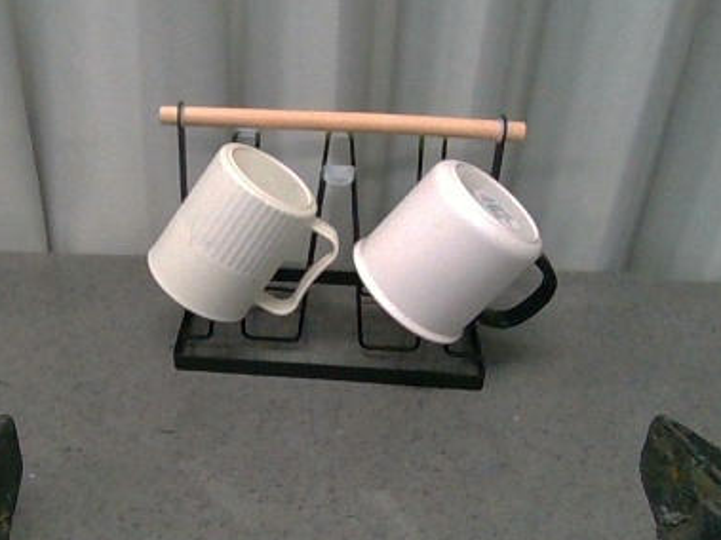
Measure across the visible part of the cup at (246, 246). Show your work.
Physical span ≈ 11.4 cm
Opposite edges: (198, 315), (296, 177)
Span in the image = √((296 - 198)² + (315 - 177)²) = 169 px
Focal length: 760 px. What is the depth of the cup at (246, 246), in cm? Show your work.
Distance from the camera = focal length × physical span / span in the image = 760 × 11.4 / 169 = 51.3 cm
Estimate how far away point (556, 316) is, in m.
0.622
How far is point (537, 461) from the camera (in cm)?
47.9
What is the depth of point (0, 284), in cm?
66.4
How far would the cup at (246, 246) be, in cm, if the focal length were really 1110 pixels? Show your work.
Distance from the camera = focal length × physical span / span in the image = 1110 × 11.4 / 169 = 74.9 cm
